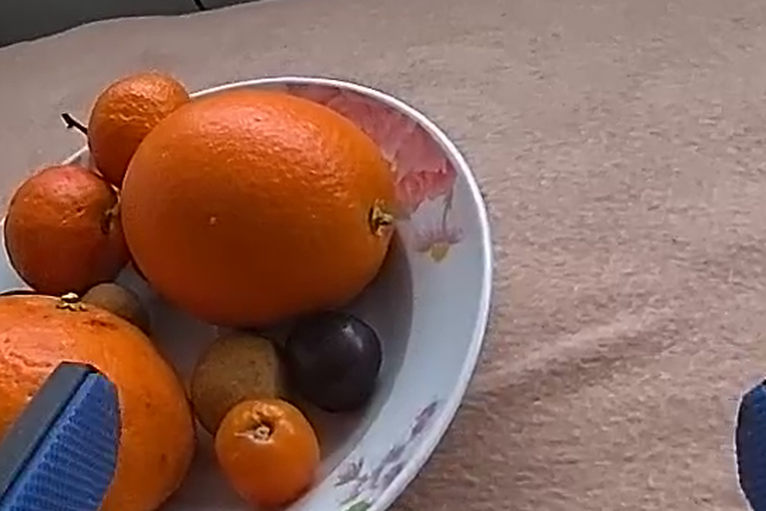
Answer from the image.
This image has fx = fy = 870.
### In a top-to-bottom list of what's in the photo, would the plum be placed after the kumquat?
(A) yes (B) no
B

### Would the kumquat be cut away before the middle if you cropped the photo bit by bit from its right side?
(A) yes (B) no
B

### Scrolling through this picture from its lower end, which of the kumquat or the plum do you come across first?
(A) the kumquat (B) the plum
A

### Which way, left or right, is the correct direction to pan the camera to centre the kumquat?
(A) left (B) right
A

